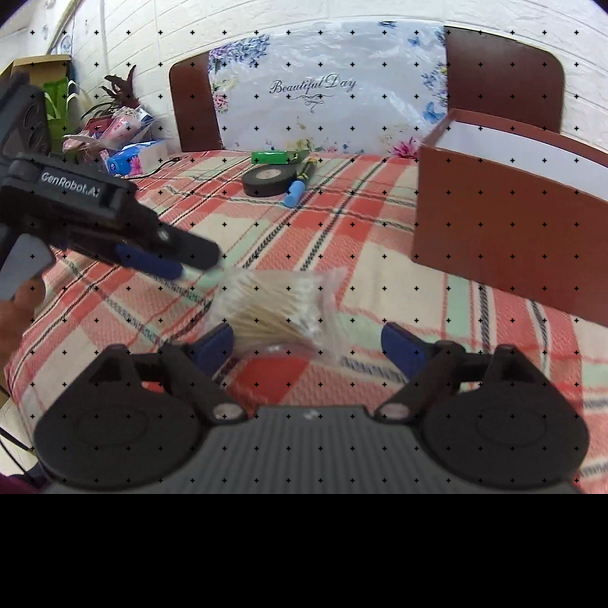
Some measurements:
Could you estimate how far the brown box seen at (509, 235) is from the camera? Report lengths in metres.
0.164
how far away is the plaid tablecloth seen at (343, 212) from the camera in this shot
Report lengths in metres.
0.301
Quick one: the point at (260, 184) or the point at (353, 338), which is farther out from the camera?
point at (260, 184)
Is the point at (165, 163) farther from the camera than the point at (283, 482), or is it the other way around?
point at (165, 163)
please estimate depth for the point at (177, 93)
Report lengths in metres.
0.567
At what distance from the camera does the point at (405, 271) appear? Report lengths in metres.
0.224
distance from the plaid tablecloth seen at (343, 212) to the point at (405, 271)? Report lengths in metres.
0.108
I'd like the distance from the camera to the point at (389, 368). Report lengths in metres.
0.154
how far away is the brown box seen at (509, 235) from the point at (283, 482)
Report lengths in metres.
0.201
